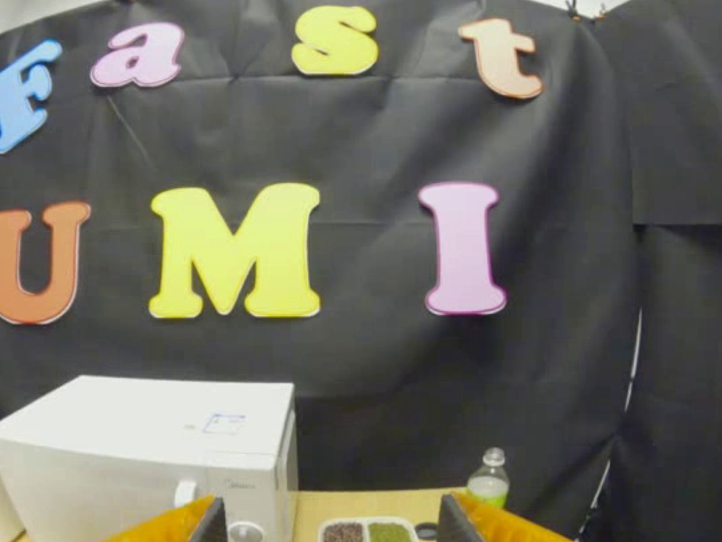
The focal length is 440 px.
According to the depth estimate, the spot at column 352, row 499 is 0.668m from the camera.
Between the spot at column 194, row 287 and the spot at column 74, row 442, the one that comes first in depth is the spot at column 74, row 442.
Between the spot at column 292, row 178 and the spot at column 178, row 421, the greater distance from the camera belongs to the spot at column 292, row 178.
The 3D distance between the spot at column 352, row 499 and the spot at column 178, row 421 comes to 0.376m.
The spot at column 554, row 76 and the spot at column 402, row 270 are 0.672m apart.
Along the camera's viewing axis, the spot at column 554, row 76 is 0.860m out.
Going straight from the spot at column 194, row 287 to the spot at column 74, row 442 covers 0.474m.
